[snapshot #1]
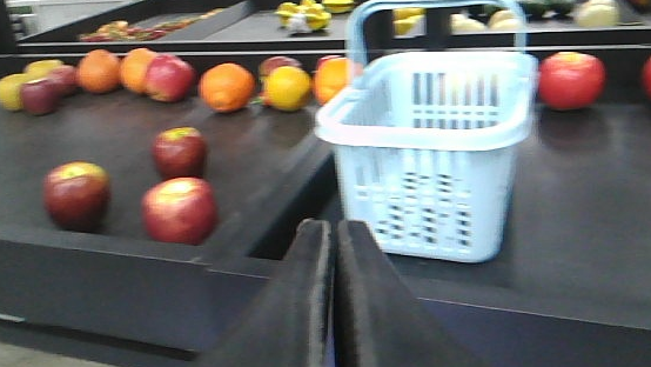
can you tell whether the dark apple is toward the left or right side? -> left
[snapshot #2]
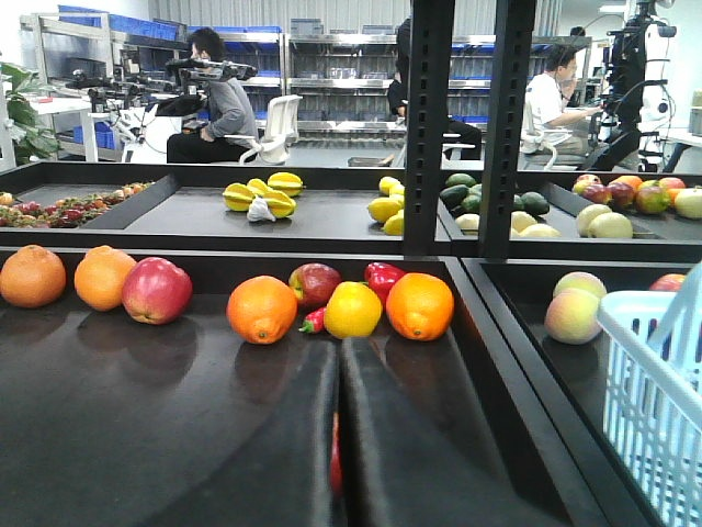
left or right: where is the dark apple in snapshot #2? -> left
